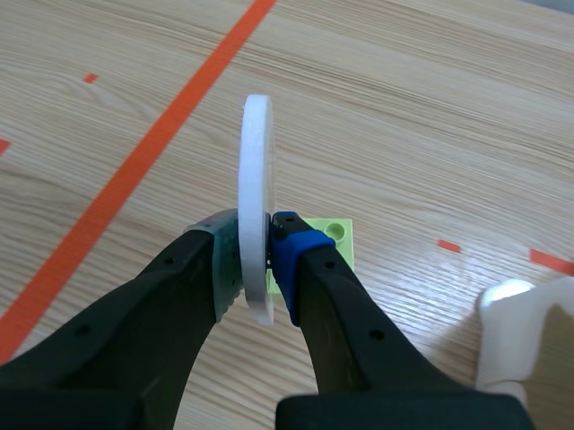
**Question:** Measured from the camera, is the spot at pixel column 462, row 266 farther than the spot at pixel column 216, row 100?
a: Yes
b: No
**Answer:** b

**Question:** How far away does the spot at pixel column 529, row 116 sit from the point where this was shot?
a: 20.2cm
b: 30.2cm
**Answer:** b

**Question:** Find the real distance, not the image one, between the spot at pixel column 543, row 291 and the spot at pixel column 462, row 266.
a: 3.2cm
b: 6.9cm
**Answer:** b

